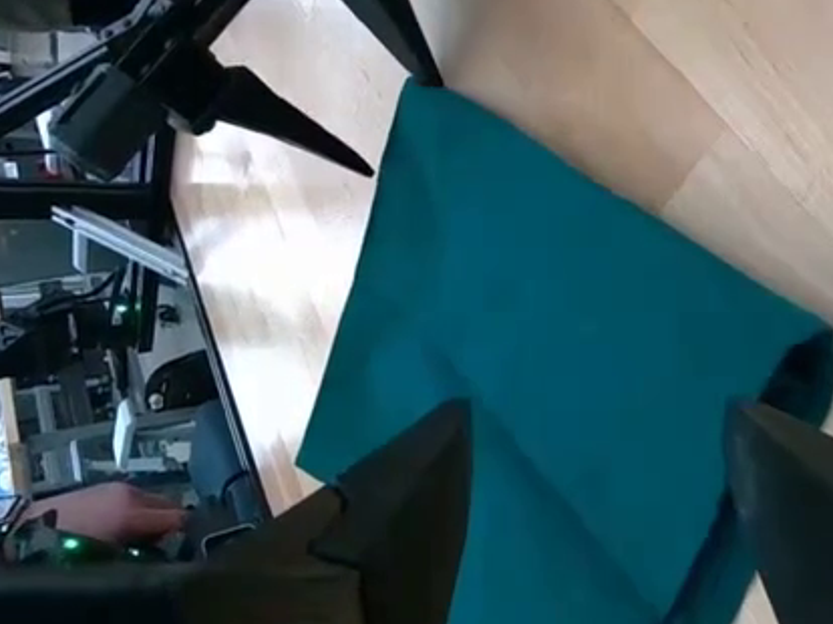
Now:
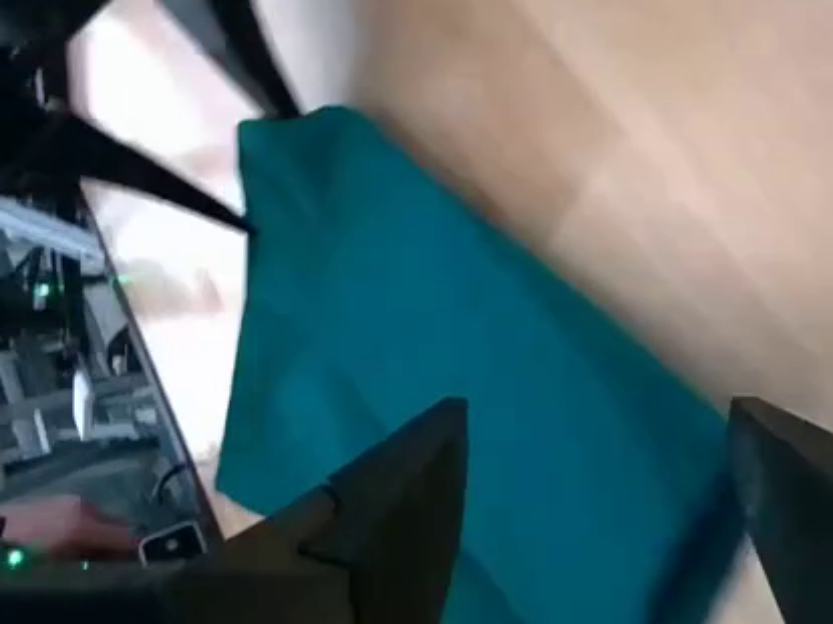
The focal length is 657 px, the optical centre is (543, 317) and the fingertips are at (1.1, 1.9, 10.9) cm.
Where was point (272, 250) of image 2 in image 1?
[388, 230]
